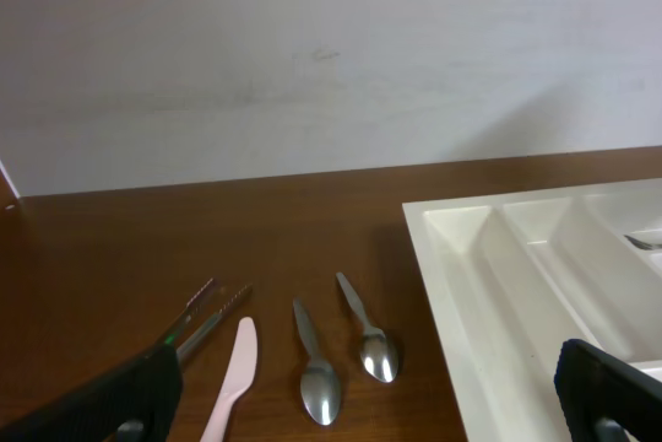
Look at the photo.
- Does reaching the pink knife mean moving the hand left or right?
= left
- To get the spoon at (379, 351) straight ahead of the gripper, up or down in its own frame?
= down
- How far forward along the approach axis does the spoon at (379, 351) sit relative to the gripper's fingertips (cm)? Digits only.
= 15.4
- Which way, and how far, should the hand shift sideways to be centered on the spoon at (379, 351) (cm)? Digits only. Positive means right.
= +0.6
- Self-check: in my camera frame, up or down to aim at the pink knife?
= down
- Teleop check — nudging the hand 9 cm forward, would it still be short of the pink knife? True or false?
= true
